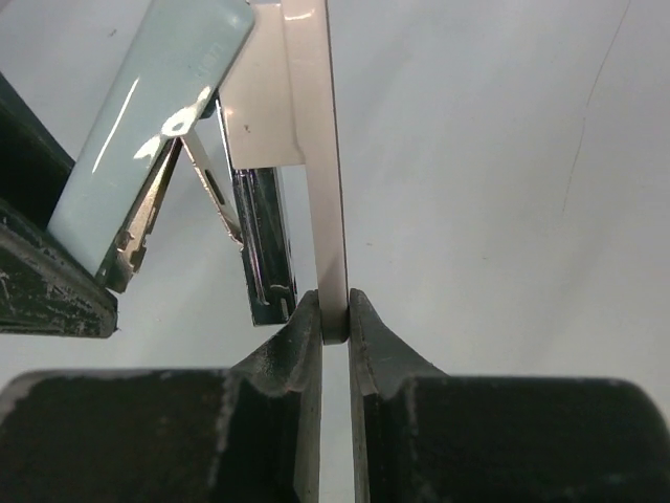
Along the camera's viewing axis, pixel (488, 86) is 255 mm out.
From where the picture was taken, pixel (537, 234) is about 225 mm away.
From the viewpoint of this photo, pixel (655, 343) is 201 mm away.
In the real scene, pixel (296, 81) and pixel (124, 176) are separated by 52 mm, point to point.
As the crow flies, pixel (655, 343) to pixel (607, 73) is 161 mm.
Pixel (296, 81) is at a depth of 110 mm.
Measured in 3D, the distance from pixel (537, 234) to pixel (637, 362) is 79 mm.
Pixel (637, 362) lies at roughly 200 mm from the camera.
